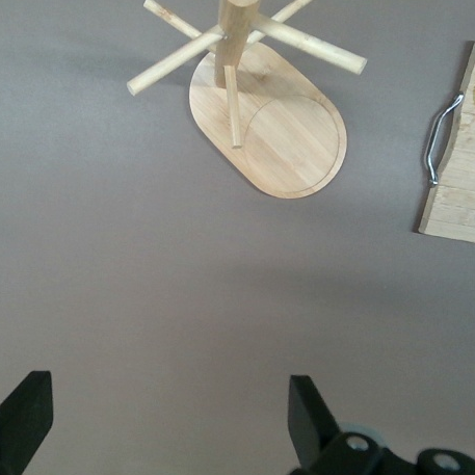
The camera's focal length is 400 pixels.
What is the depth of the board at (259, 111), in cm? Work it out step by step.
True size ≈ 22.1 cm
Endpoints: (205, 57), (330, 181)
Size in pixels = √((330 − 205)² + (181 − 57)²) = 176 px
Distance = focal length × true size ÷ size in pixels = 400 × 22.1 ÷ 176 = 50.2 cm
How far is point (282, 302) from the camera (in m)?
0.568
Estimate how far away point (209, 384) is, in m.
0.598
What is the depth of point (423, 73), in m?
0.500
